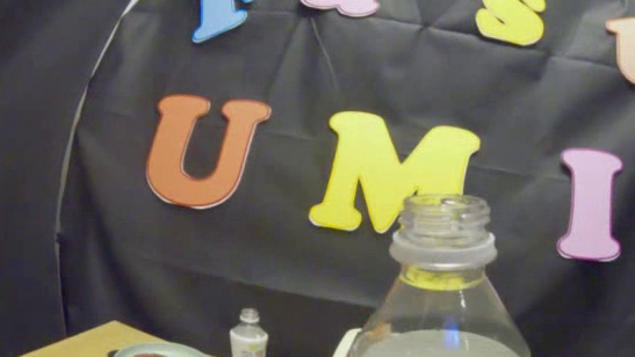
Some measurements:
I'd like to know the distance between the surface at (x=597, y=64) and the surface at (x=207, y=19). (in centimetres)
109.1 centimetres
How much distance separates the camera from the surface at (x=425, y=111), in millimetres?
800 millimetres
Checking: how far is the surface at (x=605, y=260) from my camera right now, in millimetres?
635 millimetres
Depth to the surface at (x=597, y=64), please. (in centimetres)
73.7 centimetres
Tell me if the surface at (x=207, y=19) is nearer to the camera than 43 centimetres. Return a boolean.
False
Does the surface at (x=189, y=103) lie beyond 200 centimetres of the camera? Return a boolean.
False
